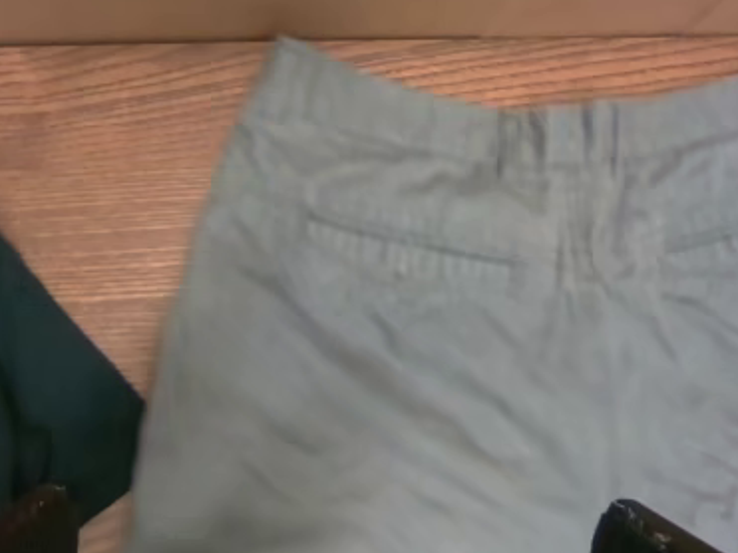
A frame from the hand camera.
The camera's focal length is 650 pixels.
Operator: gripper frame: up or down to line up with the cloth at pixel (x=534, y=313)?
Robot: Move the gripper down.
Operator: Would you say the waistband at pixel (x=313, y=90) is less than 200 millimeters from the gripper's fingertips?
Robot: no
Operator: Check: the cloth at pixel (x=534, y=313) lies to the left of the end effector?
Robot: no
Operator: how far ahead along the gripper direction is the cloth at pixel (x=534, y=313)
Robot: Estimated 29.1 centimeters.
